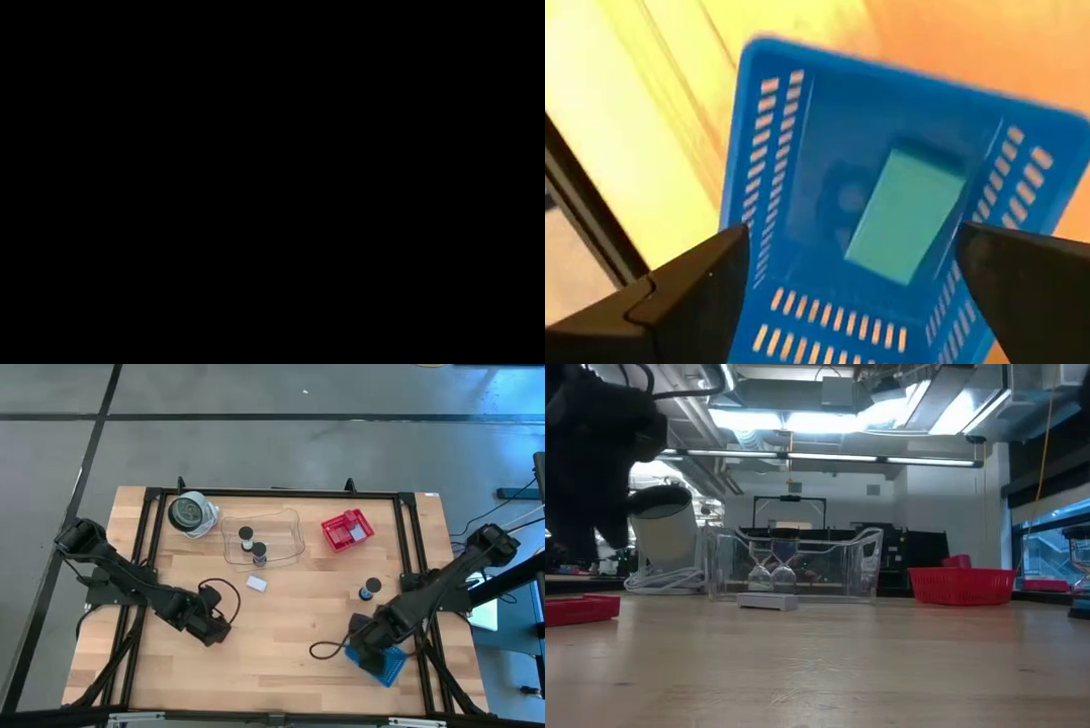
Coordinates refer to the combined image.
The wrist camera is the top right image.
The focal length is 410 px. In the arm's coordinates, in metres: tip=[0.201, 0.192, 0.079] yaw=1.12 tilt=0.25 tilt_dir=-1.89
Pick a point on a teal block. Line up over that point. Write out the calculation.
Teal block: at (903, 215)
Where the gripper would land: (887, 152)
Gap right in the picture ≈ 0.009 m
Gap up in the picture ≈ -0.028 m
Picture right, in the arm's axes = (cos(yaw), sin(yaw)) = (cos(1.12), sin(1.12)) = (0.436, 0.900)
Picture up, in the arm's axes = (-sin(yaw), cos(yaw)) = (-0.900, 0.436)
Move = gap right × picture right + gap up × picture up = 0.009 × (0.436, 0.900) + (-0.028) × (-0.900, 0.436) = (0.029, -0.004) m
Target = tip + move = (0.201, 0.192) + (0.029, -0.004) = (0.230, 0.188) m
Length of the move = √(0.029² + (-0.004)²) = 0.029 m
Lined up to begin with (within 0.02 m)? 0.029 ≥ 0.02, so no
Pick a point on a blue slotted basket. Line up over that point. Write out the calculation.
Blue slotted basket: at (786, 201)
Where the gripper would land: (887, 152)
Gap right in the picture ≈ -0.052 m
Gap up in the picture ≈ -0.035 m
Picture right, in the arm's axes = (cos(yaw), sin(yaw)) = (cos(1.12), sin(1.12)) = (0.436, 0.900)
Picture up, in the arm's axes = (-sin(yaw), cos(yaw)) = (-0.900, 0.436)
Move = gap right × picture right + gap up × picture up = -0.052 × (0.436, 0.900) + (-0.035) × (-0.900, 0.436) = (0.009, -0.062) m
Target = tip + move = (0.201, 0.192) + (0.009, -0.062) = (0.210, 0.130) m
Length of the move = √(0.009² + (-0.062)²) = 0.063 m
Lined up to begin with (within 0.02 m)? 0.063 ≥ 0.02, so no
